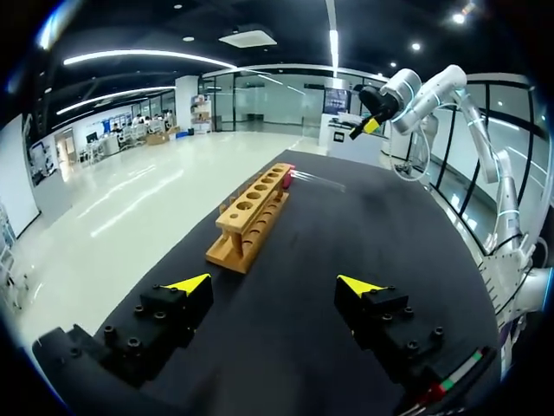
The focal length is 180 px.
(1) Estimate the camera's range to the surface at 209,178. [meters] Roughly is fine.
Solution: 2.70 meters
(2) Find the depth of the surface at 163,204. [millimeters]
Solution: 2036 millimeters
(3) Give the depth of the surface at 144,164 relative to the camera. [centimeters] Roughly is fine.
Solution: 342 centimeters
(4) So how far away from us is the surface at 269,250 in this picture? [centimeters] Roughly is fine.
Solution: 30 centimeters
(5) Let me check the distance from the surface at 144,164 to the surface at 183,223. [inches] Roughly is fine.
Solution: 124 inches
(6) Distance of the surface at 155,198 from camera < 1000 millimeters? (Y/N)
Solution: N
